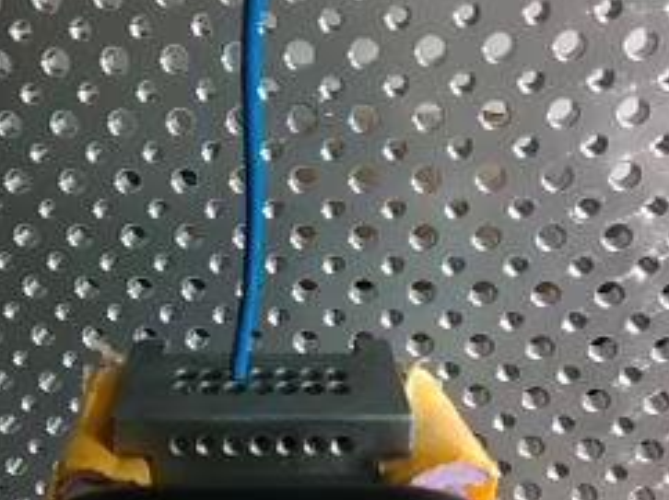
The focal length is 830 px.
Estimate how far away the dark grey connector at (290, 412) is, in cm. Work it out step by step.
Physical span ≈ 4.1 cm
Opposite edges: (114, 412), (410, 412)
Apparent span = 410 − 114 = 296 px
Depth = focal length × physical span / apparent span = 830 × 4.1 / 296 = 11.5 cm
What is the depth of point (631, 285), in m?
0.275
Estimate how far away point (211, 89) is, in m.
0.271
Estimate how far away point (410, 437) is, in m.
0.113
